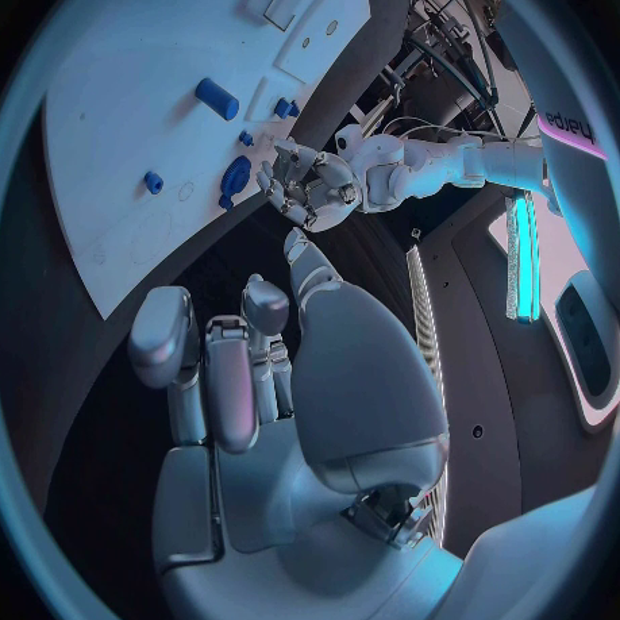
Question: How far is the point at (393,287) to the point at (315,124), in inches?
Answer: 74.0 in

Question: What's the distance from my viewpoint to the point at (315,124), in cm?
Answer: 40.1 cm

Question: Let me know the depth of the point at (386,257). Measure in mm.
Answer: 2154 mm

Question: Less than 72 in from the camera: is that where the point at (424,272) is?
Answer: no

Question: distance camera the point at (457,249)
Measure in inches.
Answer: 86.4 in

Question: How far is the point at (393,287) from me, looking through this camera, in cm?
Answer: 200.0 cm

